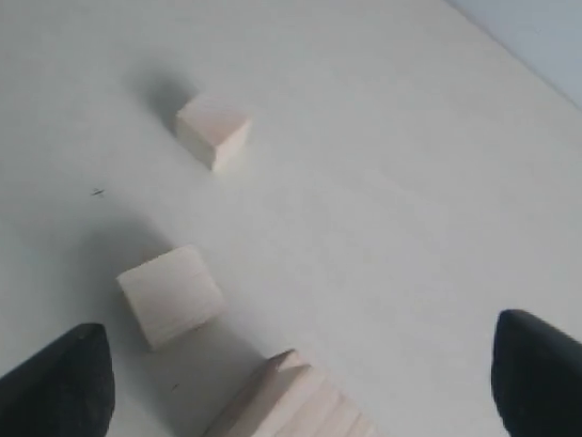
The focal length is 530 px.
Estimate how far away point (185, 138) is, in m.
0.40
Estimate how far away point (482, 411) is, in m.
0.40
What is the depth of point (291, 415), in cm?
22.9
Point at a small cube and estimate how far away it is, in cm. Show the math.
Pixel: (172, 293)
Edge pixels: (134, 314), (211, 275)
Span in pixels = √((211 − 134)² + (314 − 275)²) = 86 px
Real span ≈ 5.0 cm
Depth = focal length × real span / span in pixels = 530 × 5.0 / 86 = 30.8 cm
